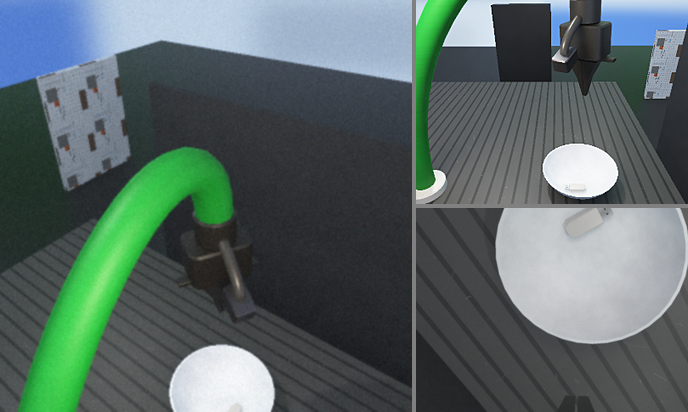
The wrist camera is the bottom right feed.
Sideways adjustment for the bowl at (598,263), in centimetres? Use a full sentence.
The lateral shift required before the jaws line up with the bowl at (598,263) is 1.7 centimeters right.

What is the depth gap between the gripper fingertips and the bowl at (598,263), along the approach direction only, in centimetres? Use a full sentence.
Projected onto the approach axis, the distance from the fingertips to the bowl at (598,263) comes to 23.0 centimeters.

